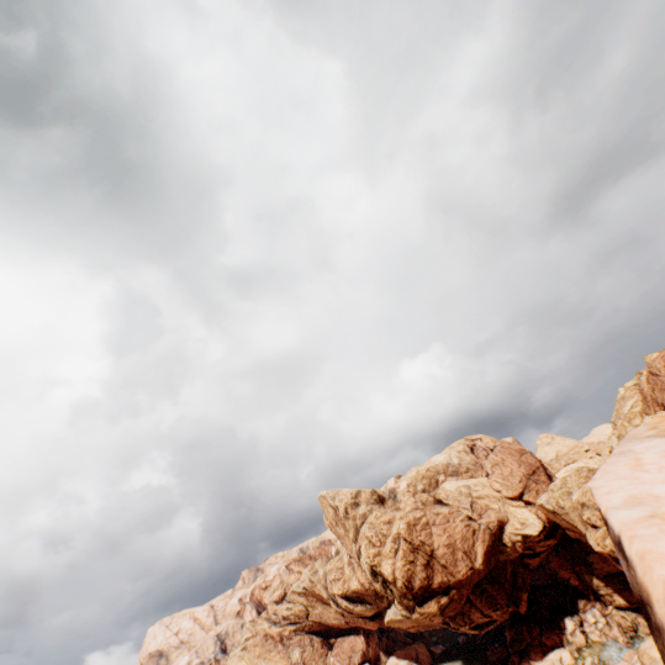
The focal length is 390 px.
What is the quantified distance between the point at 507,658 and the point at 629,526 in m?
97.2

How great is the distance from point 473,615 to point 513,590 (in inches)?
345

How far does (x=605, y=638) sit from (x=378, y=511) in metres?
44.3

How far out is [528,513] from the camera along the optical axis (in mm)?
72209

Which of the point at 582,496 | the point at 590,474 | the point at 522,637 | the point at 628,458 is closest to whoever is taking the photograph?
the point at 628,458

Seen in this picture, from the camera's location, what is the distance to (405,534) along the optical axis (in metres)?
66.1

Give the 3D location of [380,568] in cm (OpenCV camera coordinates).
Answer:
(841, 4073, 6627)

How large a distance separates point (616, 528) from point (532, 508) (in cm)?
8158

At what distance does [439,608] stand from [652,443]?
239 feet

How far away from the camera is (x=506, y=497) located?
74672 millimetres

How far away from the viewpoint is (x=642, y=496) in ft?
17.7

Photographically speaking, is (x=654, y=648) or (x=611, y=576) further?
(x=611, y=576)

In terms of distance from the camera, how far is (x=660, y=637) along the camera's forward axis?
3.94 m

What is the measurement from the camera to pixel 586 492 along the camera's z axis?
55740mm

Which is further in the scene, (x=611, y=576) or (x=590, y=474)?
(x=611, y=576)

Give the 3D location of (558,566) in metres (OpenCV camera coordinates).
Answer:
(45.26, 47.10, 77.80)

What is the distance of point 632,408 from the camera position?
61658 mm

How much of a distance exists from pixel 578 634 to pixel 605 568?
13.0 metres

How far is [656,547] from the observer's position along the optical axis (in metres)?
4.48

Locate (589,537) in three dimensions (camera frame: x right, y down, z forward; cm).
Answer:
(3477, 2786, 5289)

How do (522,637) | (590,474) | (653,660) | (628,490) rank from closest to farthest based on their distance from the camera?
(628,490) < (653,660) < (590,474) < (522,637)

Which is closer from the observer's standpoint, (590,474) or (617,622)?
(590,474)

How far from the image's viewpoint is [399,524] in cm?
7037
